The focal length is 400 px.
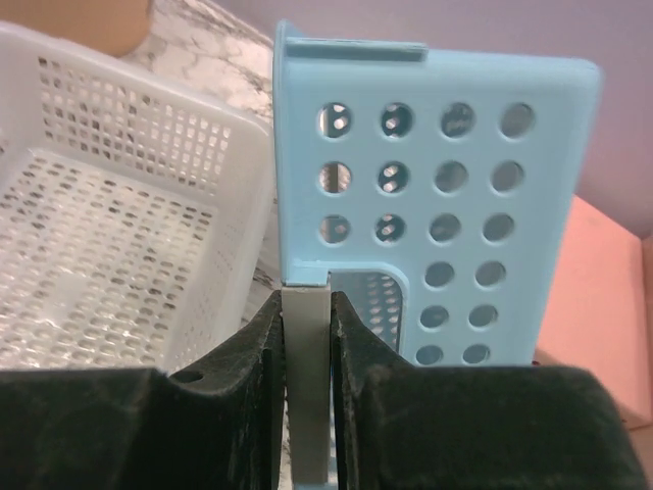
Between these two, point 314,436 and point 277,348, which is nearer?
point 277,348

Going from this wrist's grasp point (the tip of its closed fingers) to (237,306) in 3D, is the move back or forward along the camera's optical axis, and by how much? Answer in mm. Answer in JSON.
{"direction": "forward", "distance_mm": 119}

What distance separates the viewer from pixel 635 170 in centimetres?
50.3

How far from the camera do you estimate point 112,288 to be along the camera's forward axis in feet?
1.123

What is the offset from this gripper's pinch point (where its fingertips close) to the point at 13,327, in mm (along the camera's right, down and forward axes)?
(-236, 41, 152)

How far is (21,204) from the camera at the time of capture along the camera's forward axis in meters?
0.350

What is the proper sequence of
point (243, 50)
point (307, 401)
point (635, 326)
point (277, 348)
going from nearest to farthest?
point (277, 348)
point (307, 401)
point (635, 326)
point (243, 50)

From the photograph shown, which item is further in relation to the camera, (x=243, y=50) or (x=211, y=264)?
(x=243, y=50)

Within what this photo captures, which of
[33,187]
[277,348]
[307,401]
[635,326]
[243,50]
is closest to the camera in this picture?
[277,348]

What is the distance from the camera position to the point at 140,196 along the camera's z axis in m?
0.396

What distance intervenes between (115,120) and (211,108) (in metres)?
0.095

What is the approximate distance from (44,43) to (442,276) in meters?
0.372

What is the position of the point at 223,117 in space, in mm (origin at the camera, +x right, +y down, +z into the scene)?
(-94, -116, 356)

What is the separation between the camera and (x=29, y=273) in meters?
0.324

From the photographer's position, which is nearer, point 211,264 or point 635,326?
point 211,264

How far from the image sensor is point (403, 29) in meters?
0.518

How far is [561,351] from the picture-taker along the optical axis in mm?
373

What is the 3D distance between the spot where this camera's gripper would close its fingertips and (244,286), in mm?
139

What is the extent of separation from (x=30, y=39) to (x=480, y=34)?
463mm

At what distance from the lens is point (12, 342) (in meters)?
0.297

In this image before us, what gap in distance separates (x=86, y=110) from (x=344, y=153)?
0.357 m

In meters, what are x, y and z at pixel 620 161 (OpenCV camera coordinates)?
(0.371, -0.110, 0.503)

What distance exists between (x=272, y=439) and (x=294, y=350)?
1.19 inches

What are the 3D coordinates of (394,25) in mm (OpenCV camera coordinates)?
(85, -292, 520)

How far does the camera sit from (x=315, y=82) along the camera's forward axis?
0.317 ft

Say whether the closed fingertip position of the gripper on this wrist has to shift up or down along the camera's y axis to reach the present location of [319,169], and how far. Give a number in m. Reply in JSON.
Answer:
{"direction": "up", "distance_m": 0.040}

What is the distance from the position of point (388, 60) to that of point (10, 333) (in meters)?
0.344
